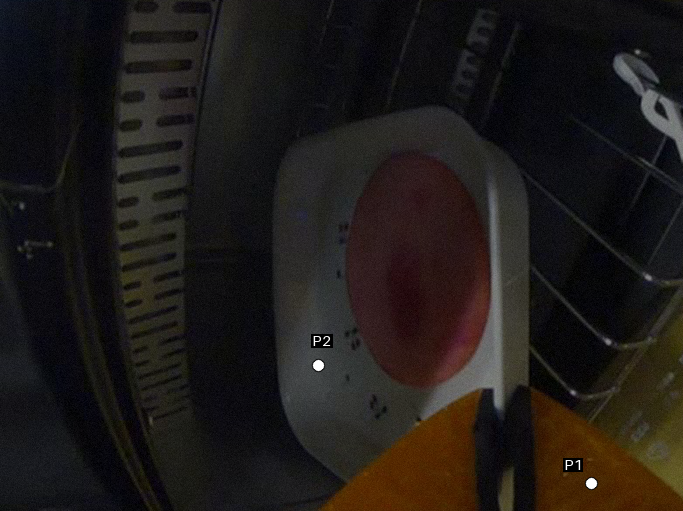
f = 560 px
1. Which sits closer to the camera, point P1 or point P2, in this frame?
Point P1.
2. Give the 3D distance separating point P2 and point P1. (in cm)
14.8 centimeters.
